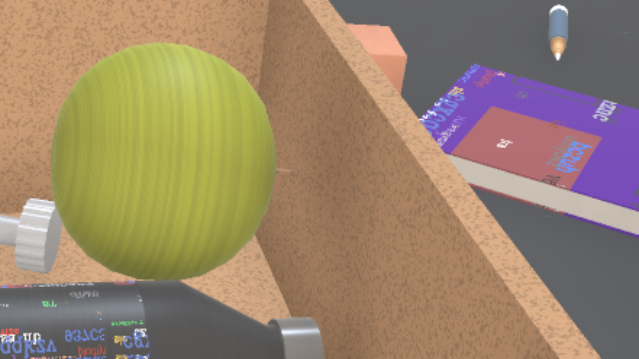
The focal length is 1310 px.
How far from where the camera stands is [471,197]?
0.373m

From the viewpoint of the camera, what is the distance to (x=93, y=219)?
41.2 cm

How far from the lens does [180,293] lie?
416mm

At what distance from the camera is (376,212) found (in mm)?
424

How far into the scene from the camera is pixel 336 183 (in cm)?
46.2

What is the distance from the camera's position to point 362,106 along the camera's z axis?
435mm

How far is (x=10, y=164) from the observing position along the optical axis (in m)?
0.549

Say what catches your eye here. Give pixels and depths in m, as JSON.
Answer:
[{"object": "marker", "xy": [558, 31], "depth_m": 0.833}, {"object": "bolt", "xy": [10, 232], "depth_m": 0.514}, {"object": "book", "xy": [613, 165], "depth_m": 0.659}]

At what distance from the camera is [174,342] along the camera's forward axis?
1.318 ft
